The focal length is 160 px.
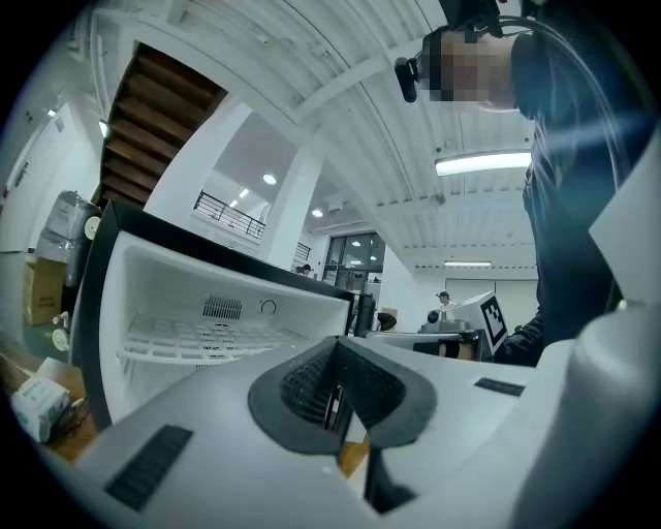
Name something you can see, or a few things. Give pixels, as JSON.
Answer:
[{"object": "wire shelf", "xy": [201, 335]}]

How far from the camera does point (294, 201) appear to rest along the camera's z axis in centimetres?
121.6

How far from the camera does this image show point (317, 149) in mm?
1413

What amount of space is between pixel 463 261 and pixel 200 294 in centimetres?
420.6

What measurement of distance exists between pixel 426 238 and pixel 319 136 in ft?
9.39

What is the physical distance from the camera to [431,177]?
5.488ft

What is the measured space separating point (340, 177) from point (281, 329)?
1.85m

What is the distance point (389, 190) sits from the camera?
7.062 feet

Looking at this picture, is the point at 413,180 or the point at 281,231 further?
the point at 413,180

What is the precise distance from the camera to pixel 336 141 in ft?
5.12

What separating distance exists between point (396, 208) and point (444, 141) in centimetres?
126.3

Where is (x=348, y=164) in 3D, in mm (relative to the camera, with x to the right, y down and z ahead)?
(199, -1240, 1807)

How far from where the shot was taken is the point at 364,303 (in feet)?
1.15

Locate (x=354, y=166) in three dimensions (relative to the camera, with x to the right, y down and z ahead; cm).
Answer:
(29.0, -126.6, 188.9)

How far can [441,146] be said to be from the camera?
48.09 inches

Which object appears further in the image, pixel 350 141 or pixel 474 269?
pixel 474 269

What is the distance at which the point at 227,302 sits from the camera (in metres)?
0.32

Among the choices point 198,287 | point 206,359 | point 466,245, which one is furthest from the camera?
point 466,245
